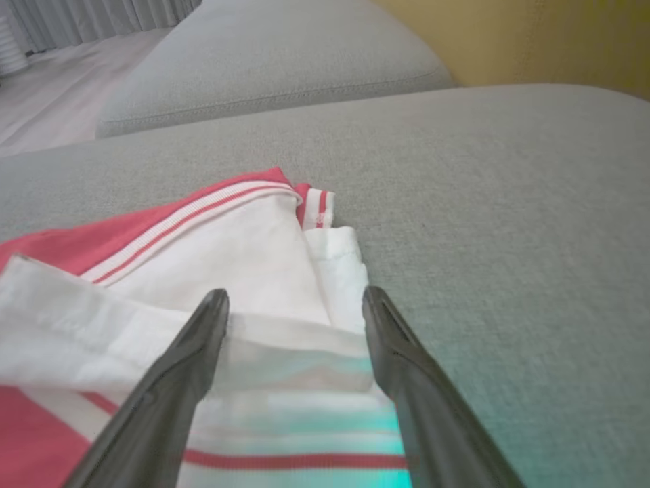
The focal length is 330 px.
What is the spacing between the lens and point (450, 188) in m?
0.20

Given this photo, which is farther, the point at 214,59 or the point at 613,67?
the point at 214,59

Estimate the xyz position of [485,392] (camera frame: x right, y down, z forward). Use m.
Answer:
(0.054, 0.050, 0.113)

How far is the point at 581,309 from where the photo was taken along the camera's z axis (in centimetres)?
13.6

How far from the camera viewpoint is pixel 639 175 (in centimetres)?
20.5

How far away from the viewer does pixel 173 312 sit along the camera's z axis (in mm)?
114

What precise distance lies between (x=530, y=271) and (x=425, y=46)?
52.1 cm

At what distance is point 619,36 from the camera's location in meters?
0.42

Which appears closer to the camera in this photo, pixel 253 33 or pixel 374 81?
pixel 374 81

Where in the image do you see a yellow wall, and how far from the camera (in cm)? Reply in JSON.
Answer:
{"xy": [567, 41], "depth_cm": 42.6}

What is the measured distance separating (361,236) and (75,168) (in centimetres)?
23.6

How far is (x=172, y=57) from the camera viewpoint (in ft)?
1.85

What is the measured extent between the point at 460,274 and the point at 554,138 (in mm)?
154

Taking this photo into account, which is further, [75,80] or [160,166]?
[75,80]

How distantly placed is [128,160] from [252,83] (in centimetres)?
28.6

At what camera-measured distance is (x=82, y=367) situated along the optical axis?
0.315 feet

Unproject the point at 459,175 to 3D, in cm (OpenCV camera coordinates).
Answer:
(7.7, -3.9, 20.5)

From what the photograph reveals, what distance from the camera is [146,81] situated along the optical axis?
513 mm
